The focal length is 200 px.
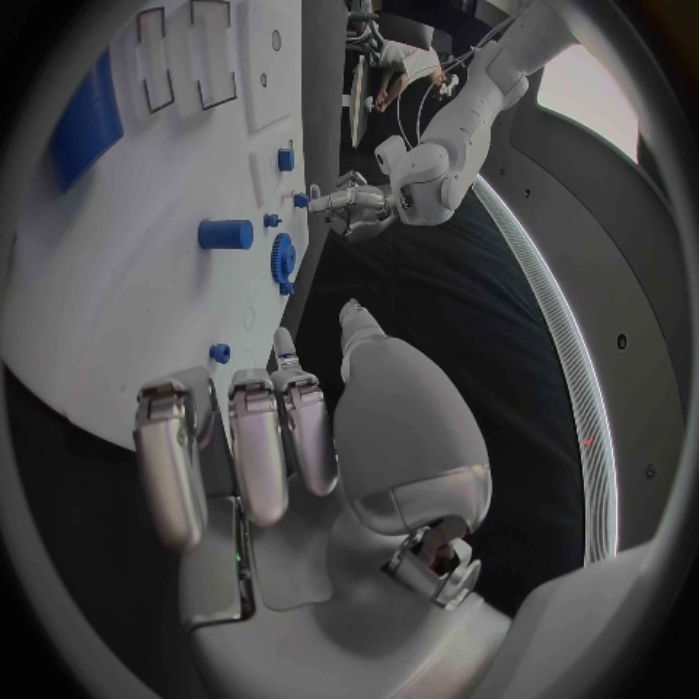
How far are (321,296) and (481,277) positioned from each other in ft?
3.609

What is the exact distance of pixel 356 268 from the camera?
3.287 ft

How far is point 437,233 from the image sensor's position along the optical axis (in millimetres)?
1298

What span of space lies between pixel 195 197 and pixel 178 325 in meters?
0.070

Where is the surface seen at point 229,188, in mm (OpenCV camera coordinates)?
(-98, -110, 129)

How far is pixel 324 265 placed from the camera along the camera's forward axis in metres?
0.992

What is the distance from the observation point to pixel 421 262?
108.3 cm

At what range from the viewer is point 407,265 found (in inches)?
41.37

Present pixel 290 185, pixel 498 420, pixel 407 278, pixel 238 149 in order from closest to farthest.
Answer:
pixel 238 149 < pixel 290 185 < pixel 498 420 < pixel 407 278

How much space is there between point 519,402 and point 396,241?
1039 millimetres

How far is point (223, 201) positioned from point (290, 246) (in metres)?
0.150

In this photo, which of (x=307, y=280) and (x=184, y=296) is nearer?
(x=184, y=296)

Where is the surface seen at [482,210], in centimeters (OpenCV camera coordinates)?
(178.7, -143.9, 191.3)

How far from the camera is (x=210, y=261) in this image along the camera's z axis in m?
0.124

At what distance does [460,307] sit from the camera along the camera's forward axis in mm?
959

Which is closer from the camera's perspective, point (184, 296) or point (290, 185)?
point (184, 296)

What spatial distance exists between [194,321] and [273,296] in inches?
6.68

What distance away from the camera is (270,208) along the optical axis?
0.218m

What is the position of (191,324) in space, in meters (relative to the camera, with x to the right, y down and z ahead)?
(-0.108, -0.014, 0.113)

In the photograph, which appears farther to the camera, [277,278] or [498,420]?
[498,420]

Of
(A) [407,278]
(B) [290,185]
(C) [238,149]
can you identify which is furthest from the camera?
(A) [407,278]

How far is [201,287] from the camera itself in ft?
0.390

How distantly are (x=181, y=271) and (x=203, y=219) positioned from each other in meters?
0.037
